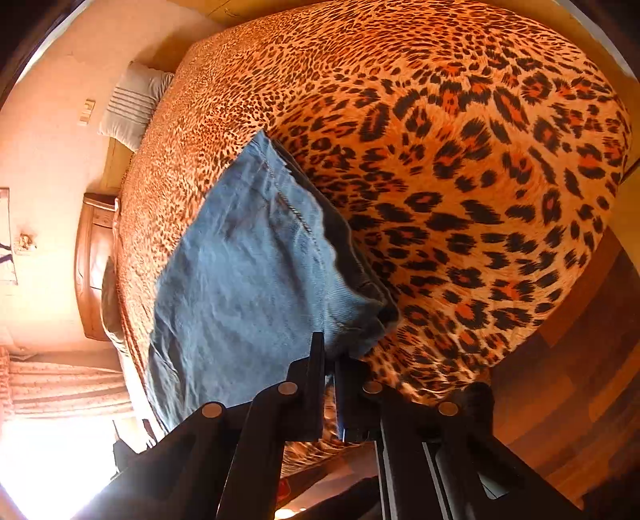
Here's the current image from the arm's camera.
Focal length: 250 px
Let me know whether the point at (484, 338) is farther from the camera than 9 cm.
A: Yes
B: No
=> A
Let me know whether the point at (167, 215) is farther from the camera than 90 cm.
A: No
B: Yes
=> A
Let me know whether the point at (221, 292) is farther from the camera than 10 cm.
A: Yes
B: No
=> A
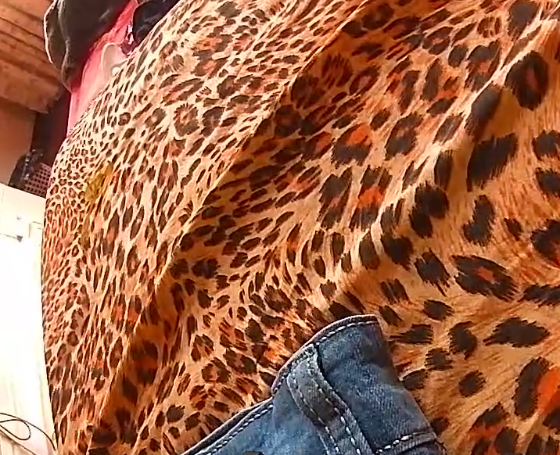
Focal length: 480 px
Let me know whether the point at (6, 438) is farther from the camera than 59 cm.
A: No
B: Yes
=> B
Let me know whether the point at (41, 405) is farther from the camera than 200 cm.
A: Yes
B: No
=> B
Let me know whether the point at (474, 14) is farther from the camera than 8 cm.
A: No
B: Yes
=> B
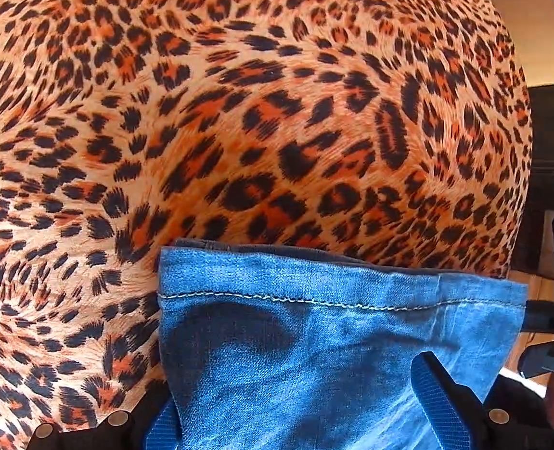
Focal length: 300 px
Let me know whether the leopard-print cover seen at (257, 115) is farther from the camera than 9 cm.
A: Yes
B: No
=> A
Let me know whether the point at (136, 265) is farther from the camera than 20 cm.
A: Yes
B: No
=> B
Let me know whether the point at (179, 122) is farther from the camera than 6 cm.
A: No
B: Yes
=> B
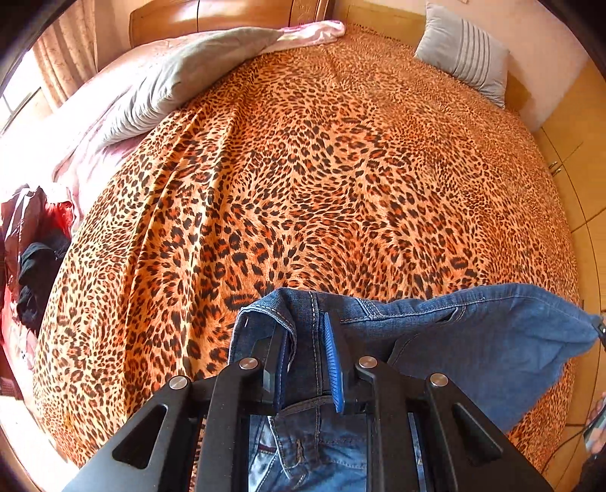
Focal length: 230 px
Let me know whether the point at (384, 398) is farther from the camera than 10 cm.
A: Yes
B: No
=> B
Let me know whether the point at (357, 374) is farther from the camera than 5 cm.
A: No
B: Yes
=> B
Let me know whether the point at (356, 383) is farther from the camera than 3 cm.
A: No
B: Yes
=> B
